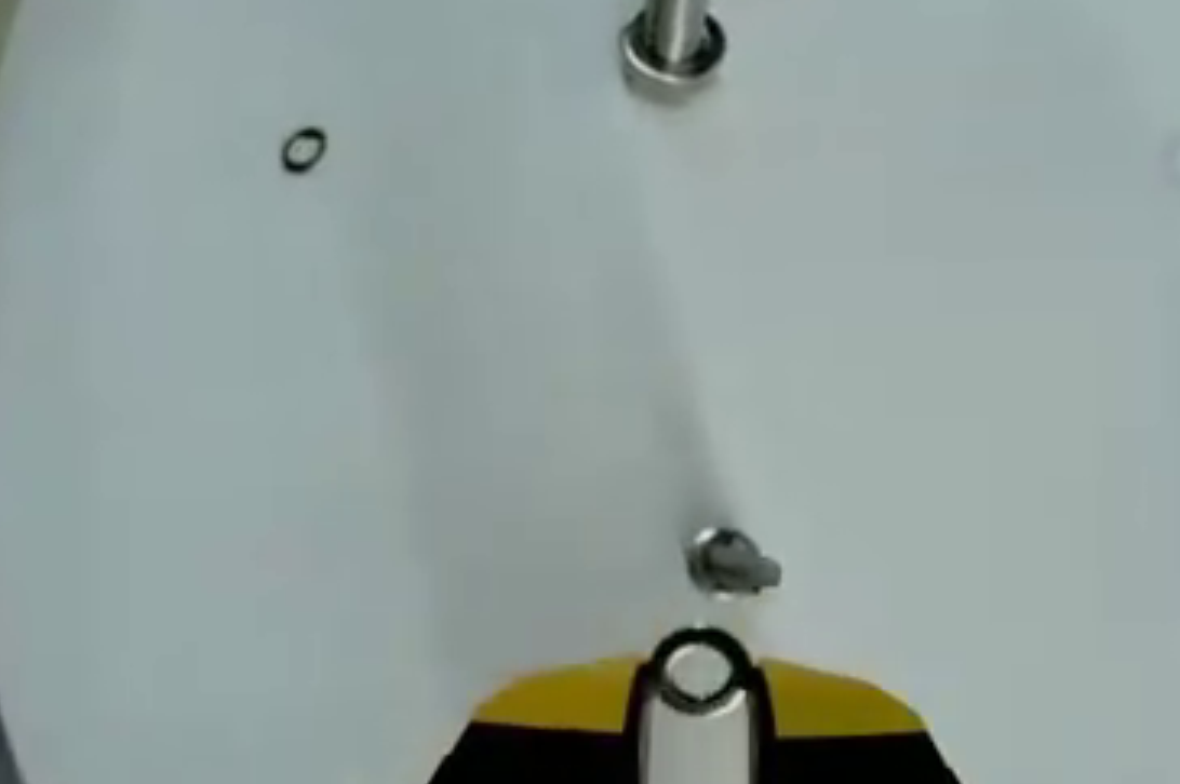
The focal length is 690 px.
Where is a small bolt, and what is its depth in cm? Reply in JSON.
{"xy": [731, 555], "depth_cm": 19.1}
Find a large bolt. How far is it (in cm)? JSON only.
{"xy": [679, 4], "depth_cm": 18.5}
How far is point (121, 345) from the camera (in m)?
0.19
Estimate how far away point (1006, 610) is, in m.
0.20
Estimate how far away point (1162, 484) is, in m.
0.21
